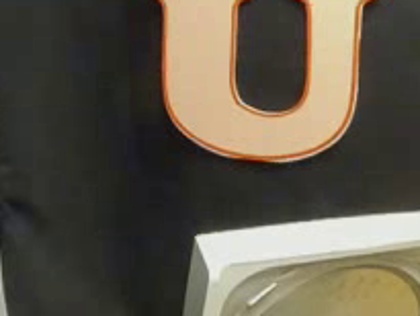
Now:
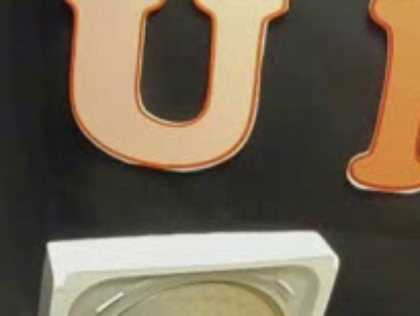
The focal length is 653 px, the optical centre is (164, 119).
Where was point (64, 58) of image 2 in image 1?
[155, 53]
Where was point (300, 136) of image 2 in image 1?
[401, 120]
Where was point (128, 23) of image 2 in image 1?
[219, 14]
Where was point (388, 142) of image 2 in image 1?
out of view
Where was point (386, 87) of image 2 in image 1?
out of view
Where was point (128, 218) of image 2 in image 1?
[227, 213]
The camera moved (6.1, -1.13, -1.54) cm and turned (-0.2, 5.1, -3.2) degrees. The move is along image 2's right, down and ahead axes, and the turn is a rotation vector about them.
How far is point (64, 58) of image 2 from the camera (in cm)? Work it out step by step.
In image 1: (155, 53)
Lens distortion: too large to triangulate
Estimated depth ≈ 99.5 cm
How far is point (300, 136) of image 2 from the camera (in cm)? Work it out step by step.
In image 1: (401, 120)
Lens distortion: too large to triangulate
Estimated depth ≈ 89.5 cm
